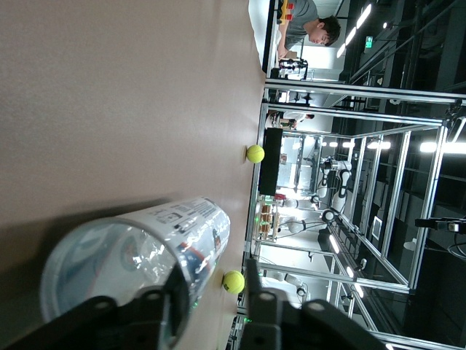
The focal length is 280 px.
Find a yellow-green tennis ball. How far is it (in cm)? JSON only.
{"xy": [234, 280], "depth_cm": 83.9}
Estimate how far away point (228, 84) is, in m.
0.568
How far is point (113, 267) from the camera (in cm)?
18.4
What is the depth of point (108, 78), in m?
0.184
